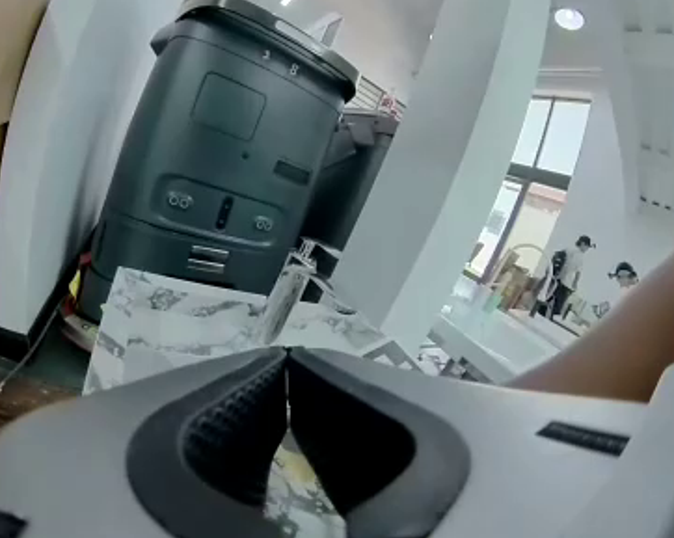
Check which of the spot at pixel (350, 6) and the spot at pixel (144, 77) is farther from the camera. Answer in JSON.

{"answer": "spot at pixel (350, 6)"}

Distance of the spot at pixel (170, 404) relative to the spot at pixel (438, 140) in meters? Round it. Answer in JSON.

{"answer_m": 0.68}

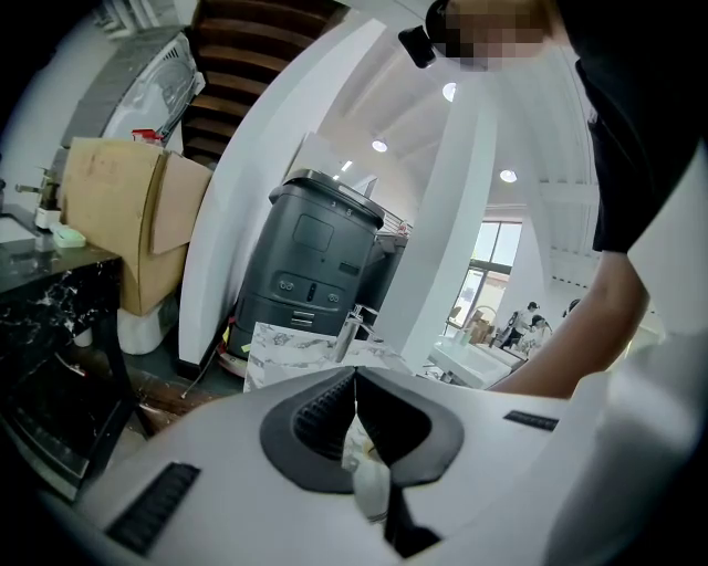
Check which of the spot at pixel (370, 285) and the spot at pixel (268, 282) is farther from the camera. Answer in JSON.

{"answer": "spot at pixel (370, 285)"}

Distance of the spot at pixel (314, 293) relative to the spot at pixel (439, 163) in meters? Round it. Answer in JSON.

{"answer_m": 0.92}

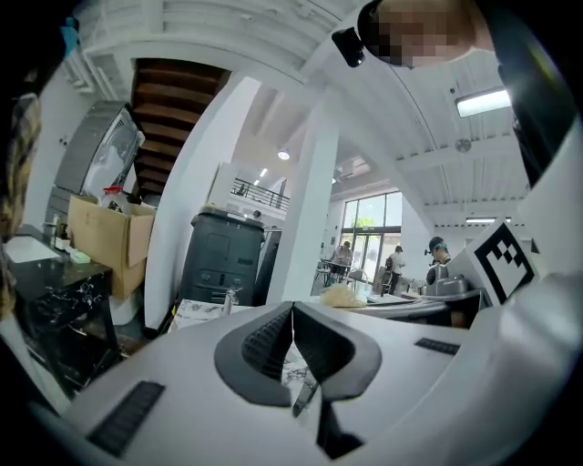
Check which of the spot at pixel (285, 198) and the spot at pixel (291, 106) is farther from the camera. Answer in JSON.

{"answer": "spot at pixel (285, 198)"}

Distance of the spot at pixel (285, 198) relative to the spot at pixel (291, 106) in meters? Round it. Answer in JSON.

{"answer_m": 3.50}

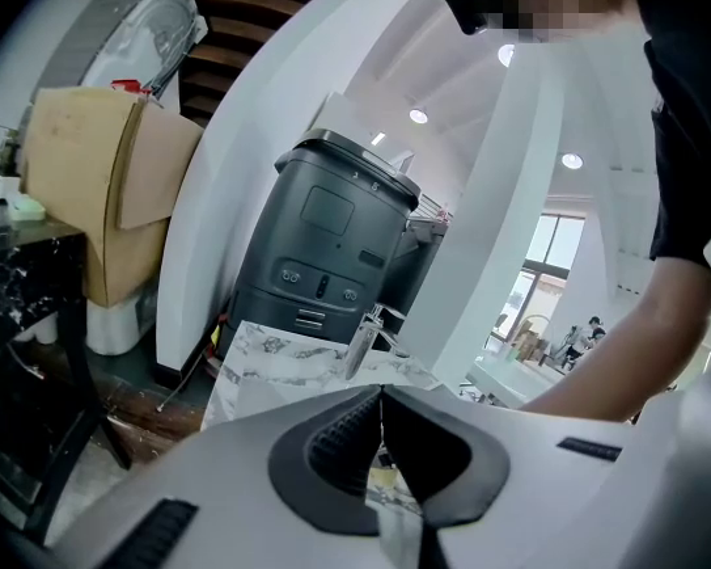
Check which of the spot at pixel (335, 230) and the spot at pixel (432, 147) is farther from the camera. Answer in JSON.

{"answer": "spot at pixel (432, 147)"}

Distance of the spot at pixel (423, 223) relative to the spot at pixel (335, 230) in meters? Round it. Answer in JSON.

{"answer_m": 0.58}

